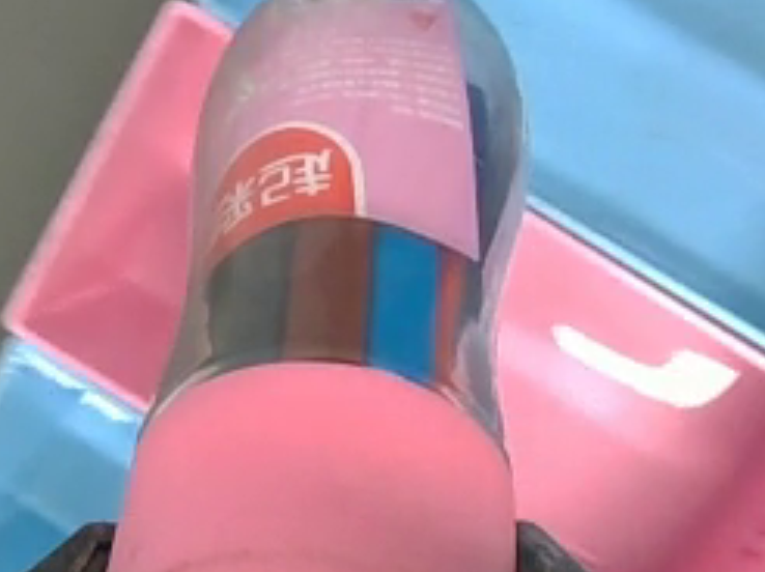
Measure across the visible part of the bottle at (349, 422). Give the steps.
Physical size ≈ 3.6 cm
Edges: (147, 420), (498, 424)
Size in the image = √((498 − 147)² + (424 − 420)²) = 351 px
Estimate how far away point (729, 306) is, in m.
0.289
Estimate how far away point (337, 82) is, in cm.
15.4
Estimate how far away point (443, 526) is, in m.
0.112
